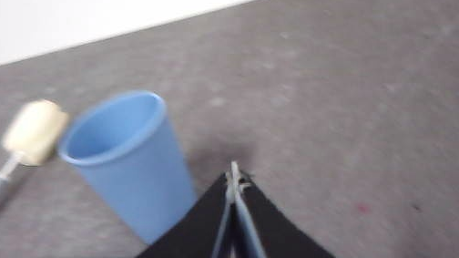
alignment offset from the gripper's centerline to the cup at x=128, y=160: left by 2.8 inches, then down by 2.6 inches
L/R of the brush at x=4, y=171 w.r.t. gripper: left
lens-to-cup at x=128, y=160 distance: 11.1 inches
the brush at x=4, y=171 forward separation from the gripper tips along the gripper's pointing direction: 11.9 inches
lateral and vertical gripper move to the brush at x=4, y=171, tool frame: left by 10.4 inches, then down by 6.8 inches
